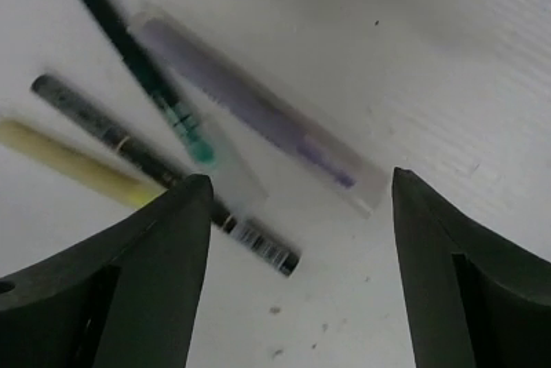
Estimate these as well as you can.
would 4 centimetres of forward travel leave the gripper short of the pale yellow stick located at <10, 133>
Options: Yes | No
Yes
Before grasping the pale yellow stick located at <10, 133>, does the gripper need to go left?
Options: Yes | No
Yes
